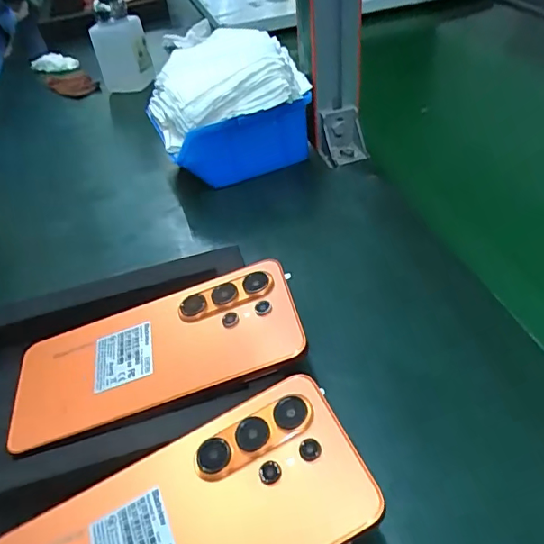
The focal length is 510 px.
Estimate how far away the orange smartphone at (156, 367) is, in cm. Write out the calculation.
Opposite edges: (12, 408), (297, 309)
Physical span across the view ≈ 17.2 cm
Span in pixels = √((297 − 12)² + (408 − 309)²) = 302 px
Depth = focal length × physical span ÷ span in pixels = 510 × 17.2 ÷ 302 = 29.0 cm
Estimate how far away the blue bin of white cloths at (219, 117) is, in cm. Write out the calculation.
Opposite edges: (147, 104), (310, 103)
Physical span across the view ≈ 15.2 cm
Span in pixels = √((310 − 147)² + (104 − 103)²) = 163 px
Depth = focal length × physical span ÷ span in pixels = 510 × 15.2 ÷ 163 = 47.6 cm
